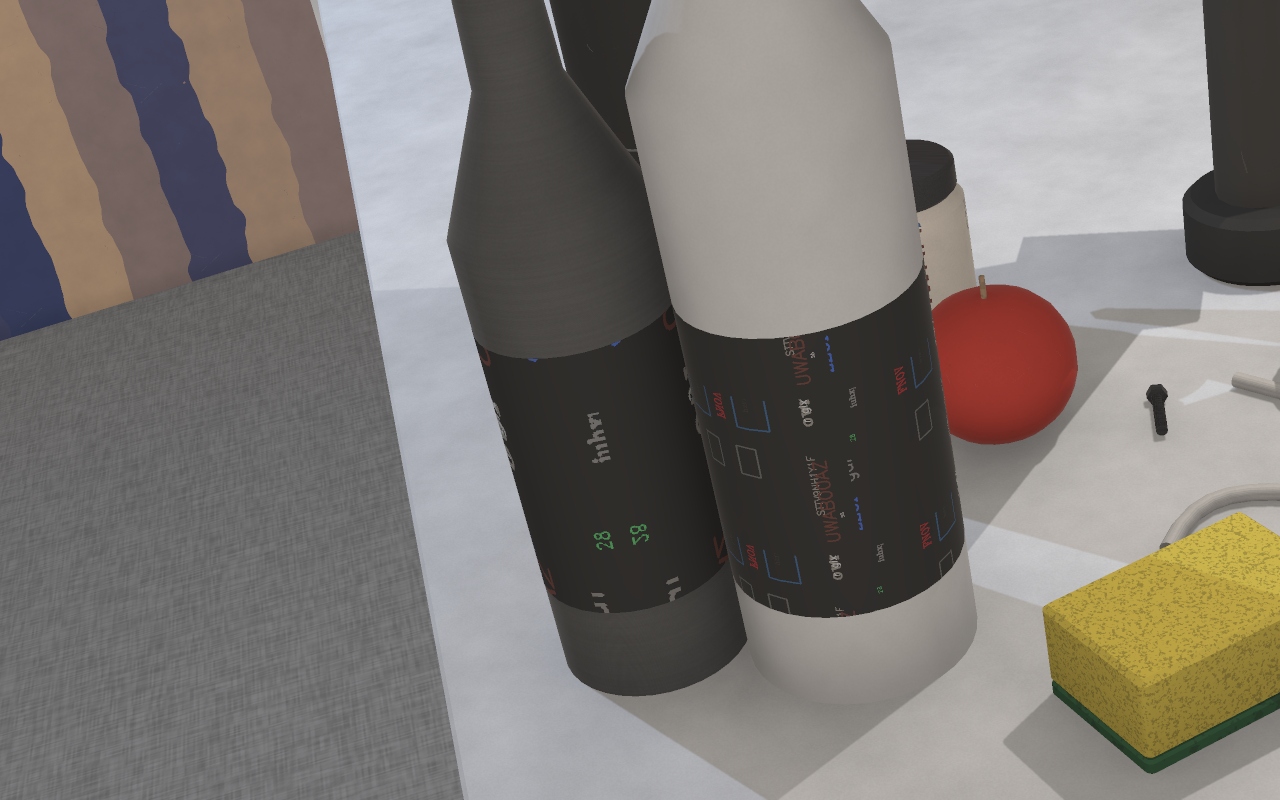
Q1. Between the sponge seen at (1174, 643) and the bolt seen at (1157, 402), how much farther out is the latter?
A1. Approximately 0.189 metres.

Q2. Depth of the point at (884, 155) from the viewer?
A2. Approximately 0.613 metres.

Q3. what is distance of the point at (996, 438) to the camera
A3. Approximately 0.810 metres.

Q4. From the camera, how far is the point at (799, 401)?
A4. Approximately 0.639 metres.

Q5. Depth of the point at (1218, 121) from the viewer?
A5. Approximately 0.886 metres.

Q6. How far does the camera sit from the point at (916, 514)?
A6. Approximately 0.671 metres.

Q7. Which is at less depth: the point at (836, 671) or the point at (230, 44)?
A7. The point at (836, 671).

